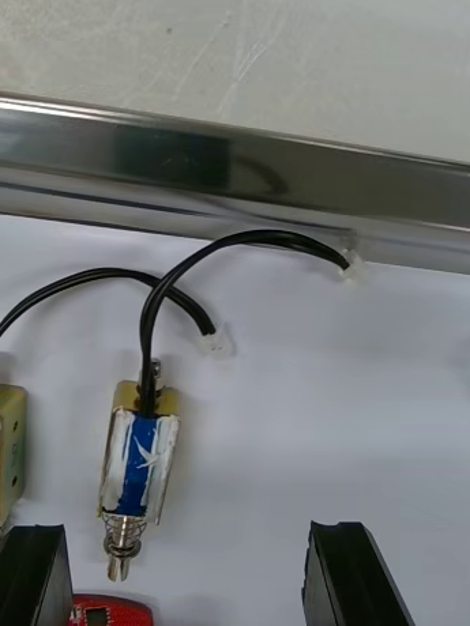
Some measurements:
The surface at <157, 132> is how far from the surface at <330, 146>?
a) 0.6 in b) 2.1 in c) 1.2 in
c
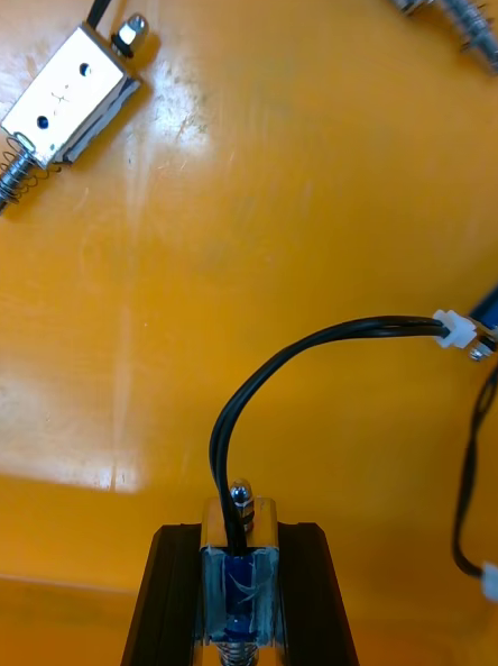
The surface at <129, 530> is how far from the surface at <109, 645>?
a) 1.6 in b) 0.9 in c) 2.8 in d) 0.6 in
a
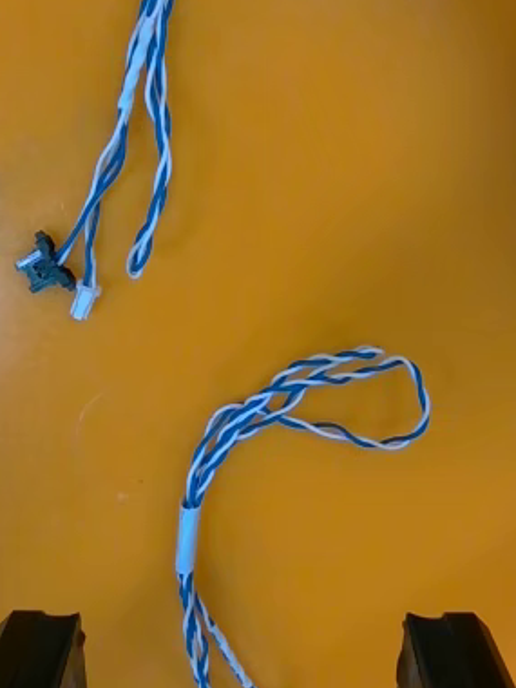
The surface at <225, 630> is how far from the surface at <364, 670>?
a) 1.0 in b) 2.9 in c) 1.7 in
c
